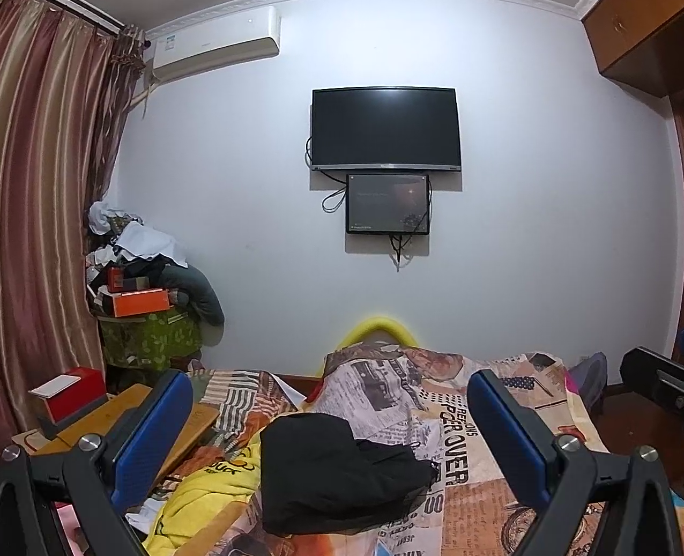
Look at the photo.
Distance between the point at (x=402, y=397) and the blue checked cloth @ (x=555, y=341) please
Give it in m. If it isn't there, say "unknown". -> unknown
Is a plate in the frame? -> No
